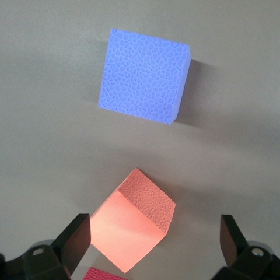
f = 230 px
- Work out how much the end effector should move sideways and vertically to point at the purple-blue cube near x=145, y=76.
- To face the purple-blue cube near x=145, y=76 head-on, the hand should translate 0.008 metres left and 0.111 metres up.
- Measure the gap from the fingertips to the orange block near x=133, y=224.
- The gap between the jaw tips and the orange block near x=133, y=224 is about 0.039 metres.
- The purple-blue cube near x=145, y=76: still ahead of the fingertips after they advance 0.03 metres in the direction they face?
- No.
